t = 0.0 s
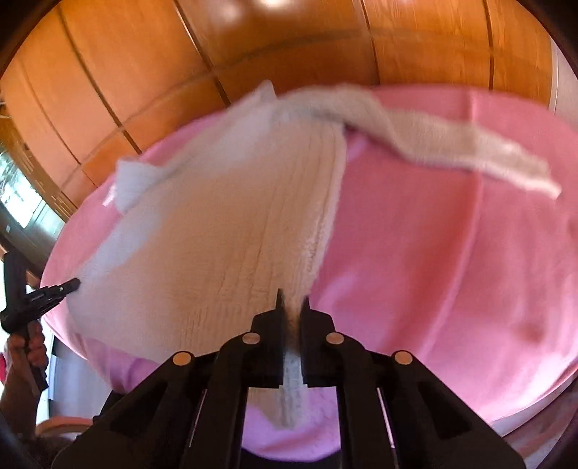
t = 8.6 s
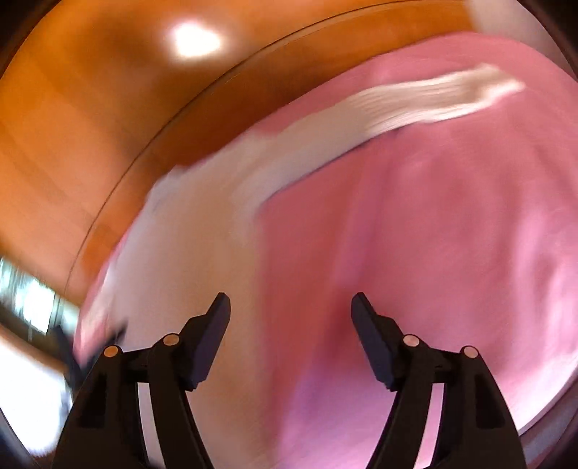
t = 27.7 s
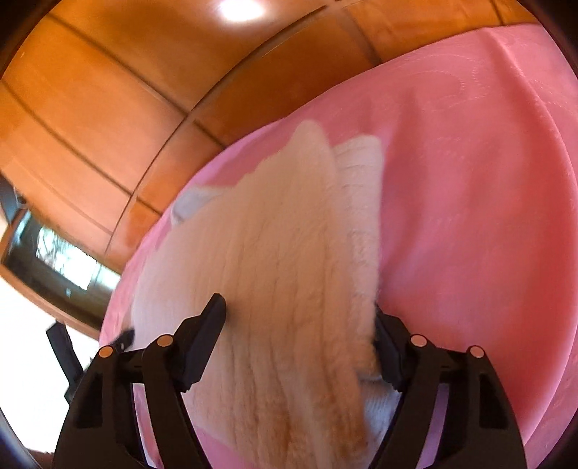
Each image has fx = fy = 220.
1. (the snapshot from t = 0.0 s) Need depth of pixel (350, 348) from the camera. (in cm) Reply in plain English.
The depth of pixel (350, 348) is 7.0 cm.
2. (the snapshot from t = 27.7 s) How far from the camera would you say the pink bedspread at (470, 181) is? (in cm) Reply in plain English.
The camera sees the pink bedspread at (470, 181) at a depth of 10.7 cm.
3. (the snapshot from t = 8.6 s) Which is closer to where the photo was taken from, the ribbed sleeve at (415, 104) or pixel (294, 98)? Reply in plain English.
Out of the ribbed sleeve at (415, 104) and pixel (294, 98), closest to the camera is the ribbed sleeve at (415, 104).
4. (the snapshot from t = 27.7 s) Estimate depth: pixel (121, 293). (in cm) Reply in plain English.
The z-distance from the camera to pixel (121, 293) is 64.4 cm.
